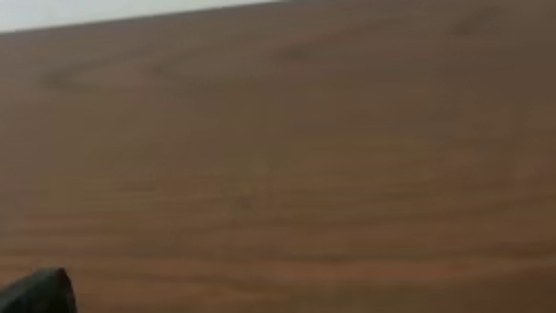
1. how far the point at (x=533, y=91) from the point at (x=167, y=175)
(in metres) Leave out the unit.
0.232
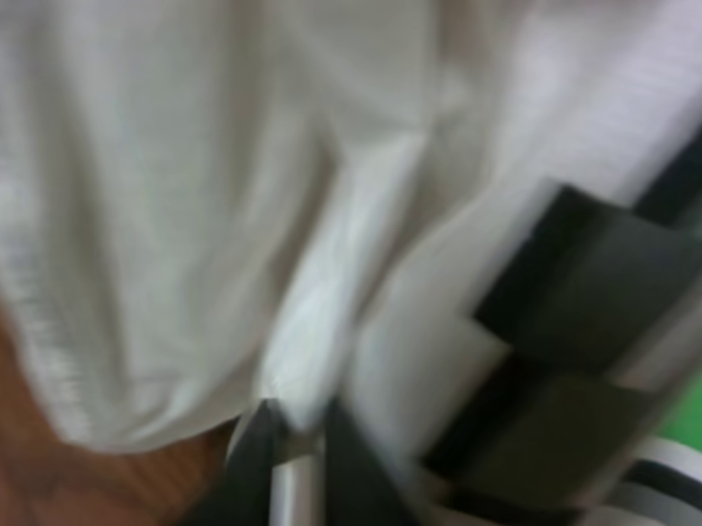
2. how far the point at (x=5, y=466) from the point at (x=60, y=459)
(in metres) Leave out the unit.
0.029
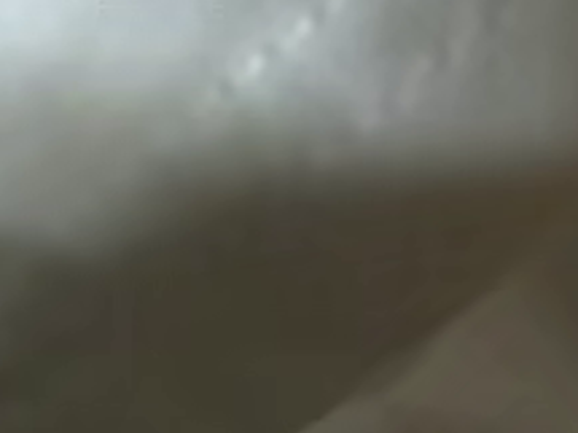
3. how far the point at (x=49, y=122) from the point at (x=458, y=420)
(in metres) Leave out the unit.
0.052
